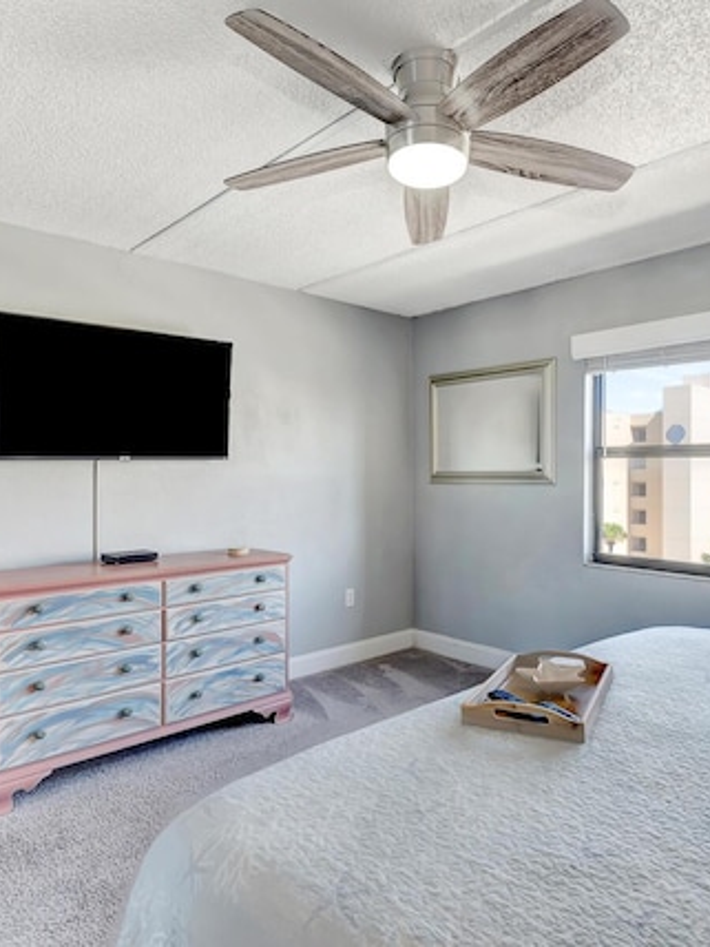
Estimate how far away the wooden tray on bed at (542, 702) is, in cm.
152.2
